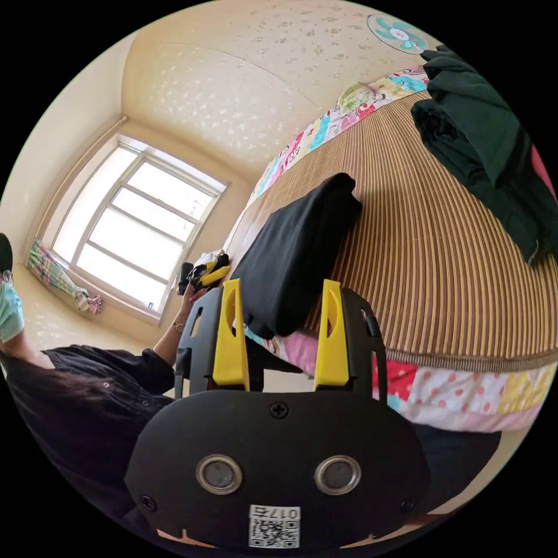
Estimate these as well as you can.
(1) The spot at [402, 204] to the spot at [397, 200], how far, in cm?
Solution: ~1.4 cm
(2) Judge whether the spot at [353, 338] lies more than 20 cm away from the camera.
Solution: no
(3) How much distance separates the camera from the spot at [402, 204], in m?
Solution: ~0.168 m
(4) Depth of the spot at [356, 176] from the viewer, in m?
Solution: ~0.276 m
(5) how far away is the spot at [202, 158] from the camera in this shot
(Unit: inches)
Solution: ~52.6 in
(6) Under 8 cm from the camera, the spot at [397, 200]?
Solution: no
